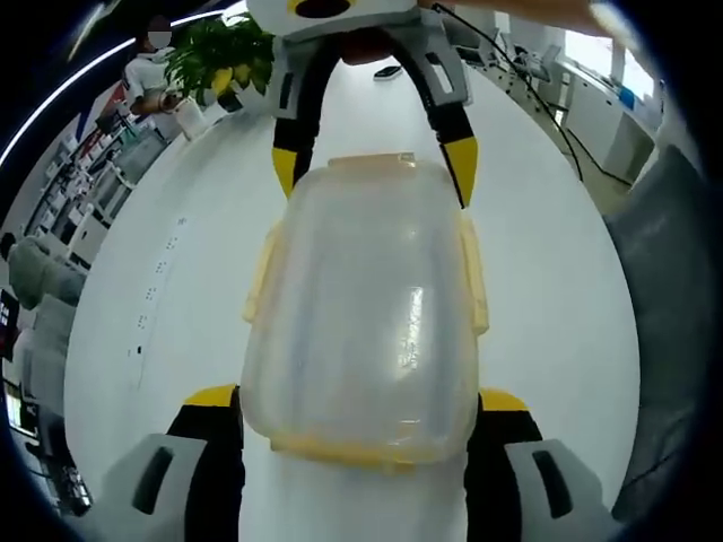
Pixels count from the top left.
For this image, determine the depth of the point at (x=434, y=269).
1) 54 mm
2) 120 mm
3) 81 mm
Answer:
2
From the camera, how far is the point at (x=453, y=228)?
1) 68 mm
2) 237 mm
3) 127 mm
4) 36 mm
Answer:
3
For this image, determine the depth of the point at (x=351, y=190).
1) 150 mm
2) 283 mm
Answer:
1
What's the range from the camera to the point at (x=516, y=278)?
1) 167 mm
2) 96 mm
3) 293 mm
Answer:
1
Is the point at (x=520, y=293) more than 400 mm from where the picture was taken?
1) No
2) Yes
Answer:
1
